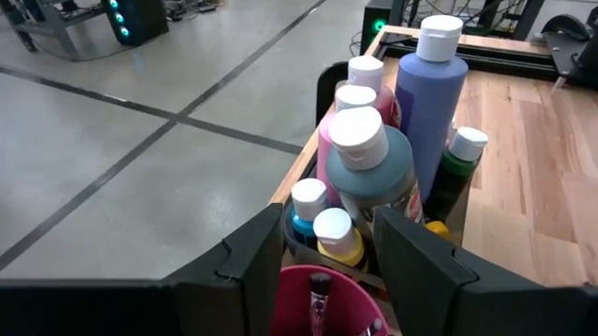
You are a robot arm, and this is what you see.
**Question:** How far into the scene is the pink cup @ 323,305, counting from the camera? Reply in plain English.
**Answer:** Along the camera's viewing axis, the pink cup @ 323,305 is 0.16m out.

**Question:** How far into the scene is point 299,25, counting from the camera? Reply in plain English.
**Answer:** Along the camera's viewing axis, point 299,25 is 3.26m out.

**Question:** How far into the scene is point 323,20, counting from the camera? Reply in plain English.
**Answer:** Along the camera's viewing axis, point 323,20 is 3.33m out.

